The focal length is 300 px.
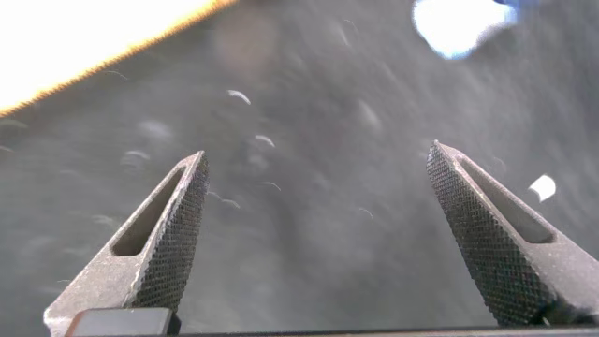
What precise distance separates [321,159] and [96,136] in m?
0.15

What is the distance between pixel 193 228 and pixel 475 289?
23.5cm

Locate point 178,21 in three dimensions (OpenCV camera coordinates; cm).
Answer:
(-8.2, -10.4, 21.3)

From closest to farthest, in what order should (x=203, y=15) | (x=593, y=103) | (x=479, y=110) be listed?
(x=203, y=15)
(x=479, y=110)
(x=593, y=103)

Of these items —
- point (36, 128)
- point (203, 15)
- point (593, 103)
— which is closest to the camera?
point (36, 128)

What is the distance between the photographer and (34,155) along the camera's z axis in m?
0.19

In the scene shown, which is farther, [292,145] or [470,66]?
[470,66]

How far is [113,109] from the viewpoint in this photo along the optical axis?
20.1 centimetres

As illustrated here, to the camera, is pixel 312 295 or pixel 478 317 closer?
pixel 312 295

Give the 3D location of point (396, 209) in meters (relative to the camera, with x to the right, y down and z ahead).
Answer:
(0.079, 0.032, 0.233)

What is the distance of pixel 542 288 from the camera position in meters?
0.07

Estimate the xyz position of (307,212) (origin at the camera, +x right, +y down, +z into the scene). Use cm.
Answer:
(1.0, 3.3, 21.9)

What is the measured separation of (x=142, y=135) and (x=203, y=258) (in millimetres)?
93

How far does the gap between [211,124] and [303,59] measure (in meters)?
0.09

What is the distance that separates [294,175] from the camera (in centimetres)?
22.1

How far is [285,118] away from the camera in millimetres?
225

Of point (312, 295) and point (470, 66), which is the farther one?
point (470, 66)

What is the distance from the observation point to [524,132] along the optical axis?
0.859 feet

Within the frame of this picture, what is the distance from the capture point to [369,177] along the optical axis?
0.23m

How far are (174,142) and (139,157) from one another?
2.4cm

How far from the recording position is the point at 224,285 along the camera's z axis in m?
0.20

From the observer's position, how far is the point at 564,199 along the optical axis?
26.1 centimetres

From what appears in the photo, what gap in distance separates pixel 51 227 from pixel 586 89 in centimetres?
44.8
